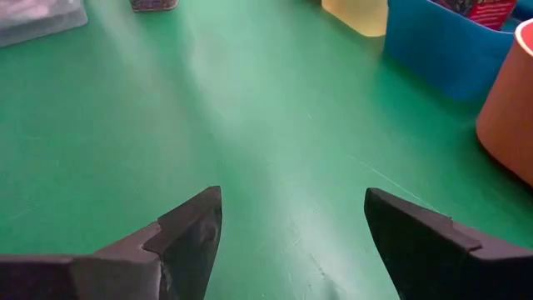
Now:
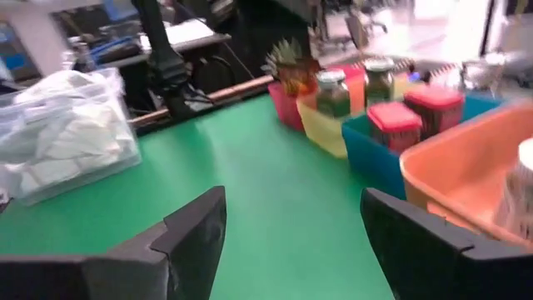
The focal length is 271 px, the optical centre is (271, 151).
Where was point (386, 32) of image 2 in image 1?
out of view
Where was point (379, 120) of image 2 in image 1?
out of view
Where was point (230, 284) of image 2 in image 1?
[227, 195]
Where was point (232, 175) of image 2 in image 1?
[221, 50]
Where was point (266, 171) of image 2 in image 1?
[267, 48]
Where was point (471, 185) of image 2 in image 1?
out of view
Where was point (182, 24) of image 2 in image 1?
out of view
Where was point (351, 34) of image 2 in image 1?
out of view
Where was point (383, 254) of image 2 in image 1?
on the gripper
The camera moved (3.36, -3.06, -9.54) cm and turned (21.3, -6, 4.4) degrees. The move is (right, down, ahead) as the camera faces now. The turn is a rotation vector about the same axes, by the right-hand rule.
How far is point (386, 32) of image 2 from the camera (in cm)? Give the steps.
Match in image 1: out of view, so can't triangulate
Depth by eye ≈ 459.3 cm
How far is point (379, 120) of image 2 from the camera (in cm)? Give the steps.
Match in image 1: out of view, so can't triangulate
Depth by eye ≈ 32.6 cm
